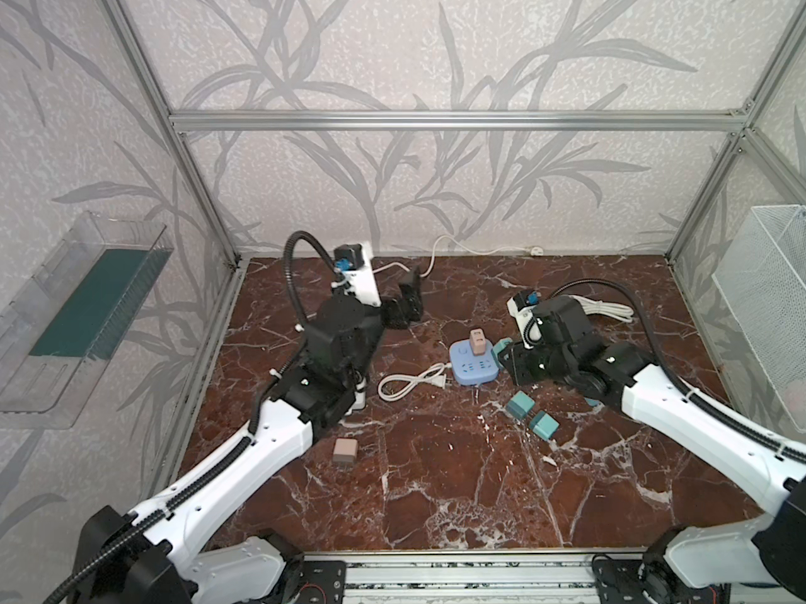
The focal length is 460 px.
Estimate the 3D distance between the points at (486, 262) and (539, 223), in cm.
17.6
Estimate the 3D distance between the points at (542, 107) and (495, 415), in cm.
65.3
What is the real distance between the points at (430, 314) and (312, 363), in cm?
56.5
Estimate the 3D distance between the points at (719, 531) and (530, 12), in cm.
86.6
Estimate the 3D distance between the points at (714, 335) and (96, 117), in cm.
136.5
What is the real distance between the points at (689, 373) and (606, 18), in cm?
74.5
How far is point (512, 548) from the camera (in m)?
0.80
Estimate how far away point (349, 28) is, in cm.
85.6
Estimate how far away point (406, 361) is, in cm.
104.4
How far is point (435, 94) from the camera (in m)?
0.96
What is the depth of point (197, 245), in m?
1.13
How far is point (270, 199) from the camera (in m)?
1.15
